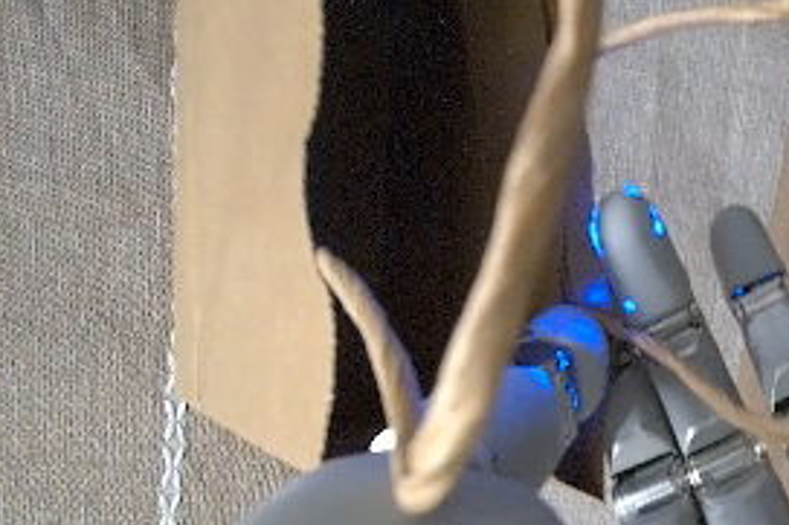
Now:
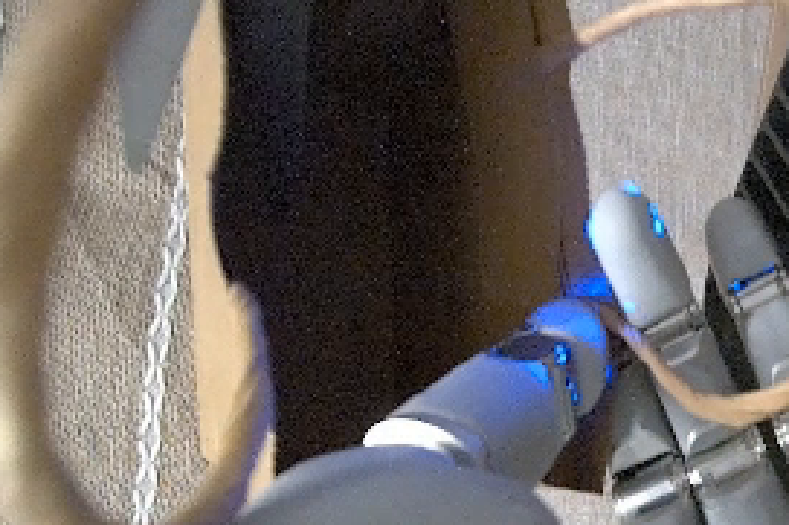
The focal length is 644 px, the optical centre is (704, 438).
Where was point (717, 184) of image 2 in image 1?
out of view
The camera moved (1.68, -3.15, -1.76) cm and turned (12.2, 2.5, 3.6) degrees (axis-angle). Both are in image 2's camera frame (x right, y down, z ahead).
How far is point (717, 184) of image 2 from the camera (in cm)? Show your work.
In image 1: out of view, so can't triangulate
Depth ~ 54.3 cm
